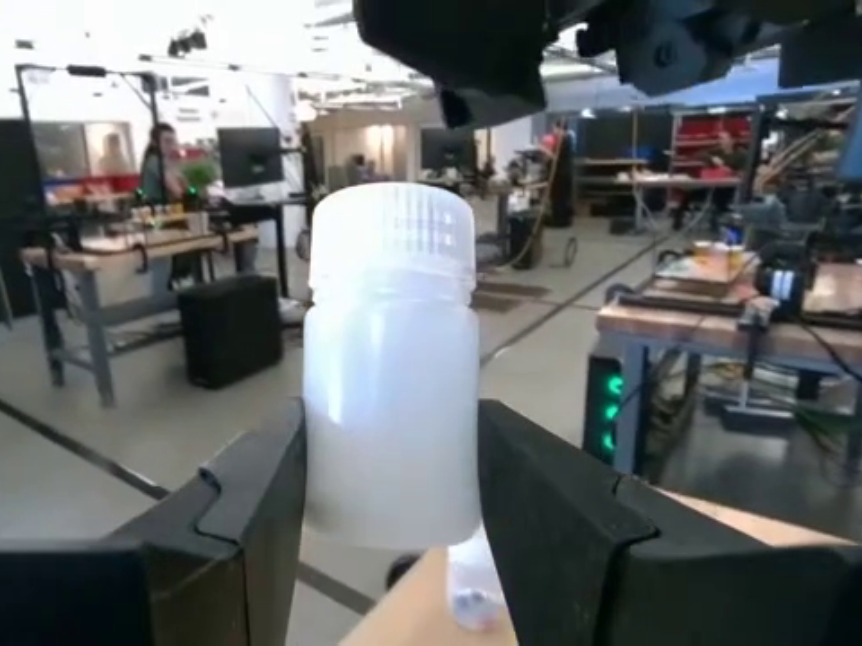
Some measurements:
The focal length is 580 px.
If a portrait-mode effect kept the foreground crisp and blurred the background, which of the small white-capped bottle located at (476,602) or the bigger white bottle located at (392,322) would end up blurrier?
the small white-capped bottle
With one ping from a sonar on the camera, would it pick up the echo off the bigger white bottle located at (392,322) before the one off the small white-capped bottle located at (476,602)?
yes
